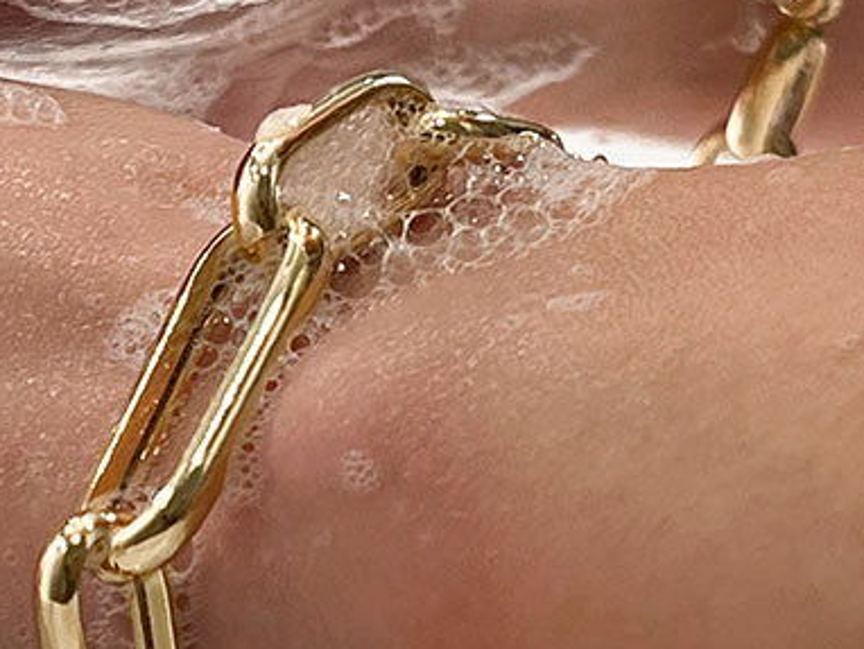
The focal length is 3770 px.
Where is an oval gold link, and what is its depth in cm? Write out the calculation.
Pixel: (225, 412)
Opposite edges: (134, 575), (320, 231)
Size in pixels = √((320 − 134)² + (575 − 231)²) = 391 px
True size ≈ 2.9 cm
Depth = focal length × true size ÷ size in pixels = 3770 × 2.9 ÷ 391 = 28.0 cm
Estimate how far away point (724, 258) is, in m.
0.284
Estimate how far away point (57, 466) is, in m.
0.301
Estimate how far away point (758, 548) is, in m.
0.266
